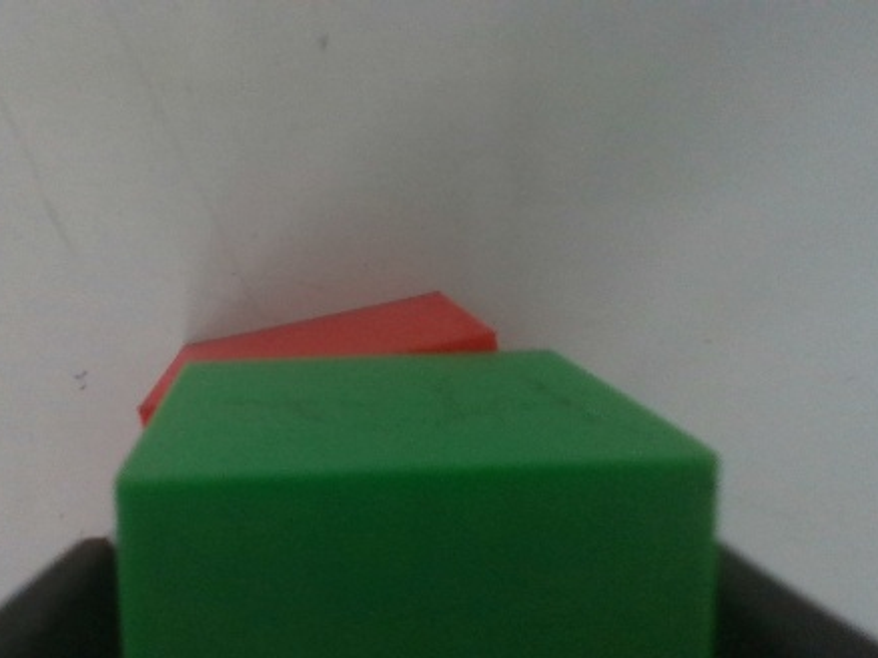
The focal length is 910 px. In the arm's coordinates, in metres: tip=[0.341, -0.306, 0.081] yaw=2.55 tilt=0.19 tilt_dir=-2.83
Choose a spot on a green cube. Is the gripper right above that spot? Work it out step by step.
Green cube: at (415, 542)
Going straight down, the gripper lands at: (386, 598)
Offset right in the picture ≈ 0.000 m
Offset up in the picture ≈ 0.019 m
Picture right, in the arm's axes = (cos(yaw), sin(yaw)) = (cos(2.55), sin(2.55)) = (-0.830, 0.558)
Picture up, in the arm's axes = (-sin(yaw), cos(yaw)) = (-0.558, -0.830)
Move = offset right × picture right + offset up × picture up = 0.000 × (-0.830, 0.558) + 0.019 × (-0.558, -0.830) = (-0.011, -0.016) m
Goal = tip + move = (0.341, -0.306) + (-0.011, -0.016) = (0.330, -0.322) m
Length of the move = √((-0.011)² + (-0.016)²) = 0.019 m
Lined up (within 0.02 m)? 0.019 < 0.02, so yes
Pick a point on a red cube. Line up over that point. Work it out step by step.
Red cube: at (315, 336)
Going straight down, the gripper lands at: (386, 598)
Offset right in the picture ≈ -0.004 m
Offset up in the picture ≈ 0.026 m
Picture right, in the arm's axes = (cos(yaw), sin(yaw)) = (cos(2.55), sin(2.55)) = (-0.830, 0.558)
Picture up, in the arm's axes = (-sin(yaw), cos(yaw)) = (-0.558, -0.830)
Move = offset right × picture right + offset up × picture up = -0.004 × (-0.830, 0.558) + 0.026 × (-0.558, -0.830) = (-0.011, -0.024) m
Goal = tip + move = (0.341, -0.306) + (-0.011, -0.024) = (0.330, -0.330) m
Length of the move = √((-0.011)² + (-0.024)²) = 0.026 m
Lined up before the move (within 0.02 m)? 0.026 ≥ 0.02, so no
